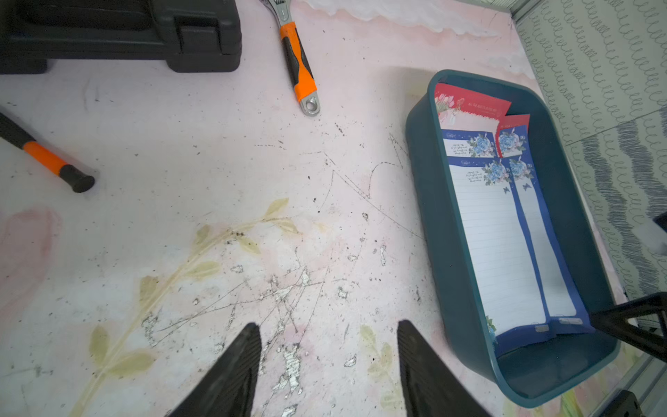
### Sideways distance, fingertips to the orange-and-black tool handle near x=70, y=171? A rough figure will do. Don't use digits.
Left: eight inches

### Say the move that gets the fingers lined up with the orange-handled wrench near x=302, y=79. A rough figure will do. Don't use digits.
Left: one inch / up: three inches

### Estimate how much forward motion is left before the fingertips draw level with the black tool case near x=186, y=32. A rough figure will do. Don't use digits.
Seven inches

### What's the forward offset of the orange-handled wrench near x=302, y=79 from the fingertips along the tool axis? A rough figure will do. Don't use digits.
Ten inches

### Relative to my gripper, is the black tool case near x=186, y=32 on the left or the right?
Left

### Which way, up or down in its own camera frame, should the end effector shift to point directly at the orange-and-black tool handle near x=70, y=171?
Up

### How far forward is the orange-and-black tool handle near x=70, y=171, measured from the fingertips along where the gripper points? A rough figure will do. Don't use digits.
Five inches

